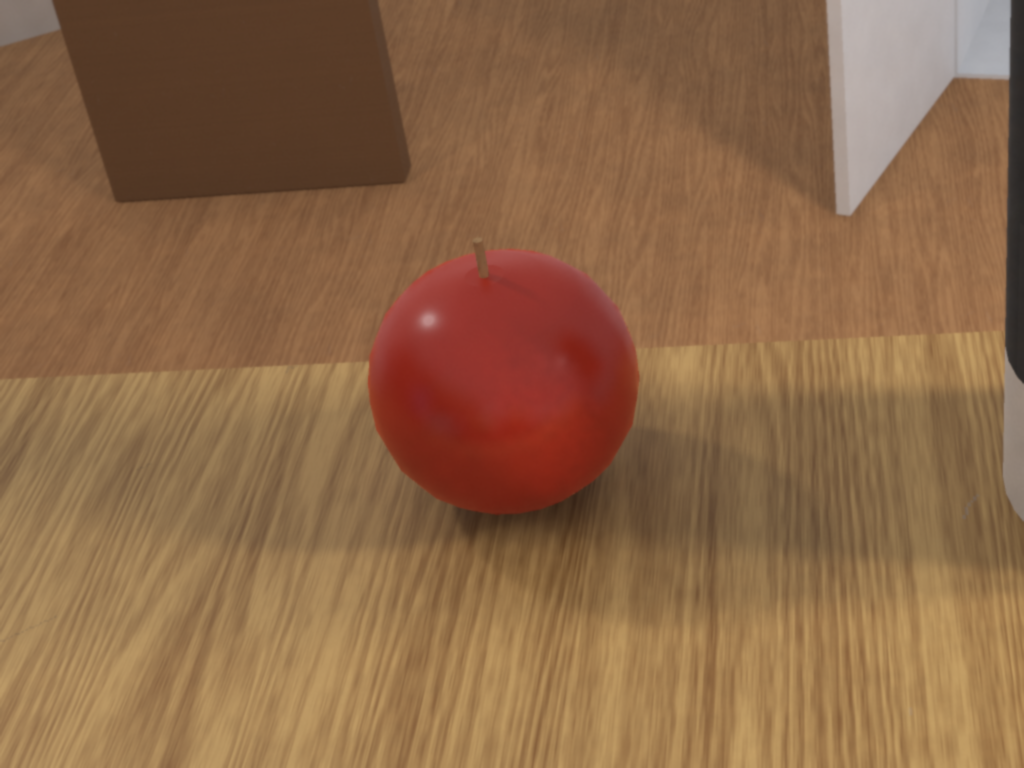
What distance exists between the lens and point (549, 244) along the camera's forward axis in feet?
5.804

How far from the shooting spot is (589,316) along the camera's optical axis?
42.5cm

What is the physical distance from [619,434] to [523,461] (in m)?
0.029

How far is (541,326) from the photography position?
1.367 feet

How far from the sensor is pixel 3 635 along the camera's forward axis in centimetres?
44.3

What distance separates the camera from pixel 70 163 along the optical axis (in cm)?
209.2

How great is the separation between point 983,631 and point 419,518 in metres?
0.147

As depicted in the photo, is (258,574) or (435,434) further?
(258,574)

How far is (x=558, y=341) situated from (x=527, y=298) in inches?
0.53

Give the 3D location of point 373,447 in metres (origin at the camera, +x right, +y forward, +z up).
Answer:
(-0.039, 0.486, -0.018)

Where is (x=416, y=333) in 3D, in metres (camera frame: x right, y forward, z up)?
(-0.023, 0.422, 0.012)

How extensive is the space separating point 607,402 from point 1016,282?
0.327 ft

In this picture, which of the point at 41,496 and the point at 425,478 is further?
the point at 41,496

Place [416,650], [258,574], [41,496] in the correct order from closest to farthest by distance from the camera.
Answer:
[416,650] → [258,574] → [41,496]

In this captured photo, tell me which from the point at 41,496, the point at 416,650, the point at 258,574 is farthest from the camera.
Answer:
the point at 41,496

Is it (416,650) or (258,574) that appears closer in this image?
(416,650)

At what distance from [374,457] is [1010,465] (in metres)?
0.170

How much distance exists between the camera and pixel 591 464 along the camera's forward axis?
0.430m

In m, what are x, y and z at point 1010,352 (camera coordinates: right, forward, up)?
(0.116, 0.405, 0.007)

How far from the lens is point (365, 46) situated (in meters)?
1.828

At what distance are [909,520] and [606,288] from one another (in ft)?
4.144

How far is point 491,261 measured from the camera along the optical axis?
434 mm

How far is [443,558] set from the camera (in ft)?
1.451
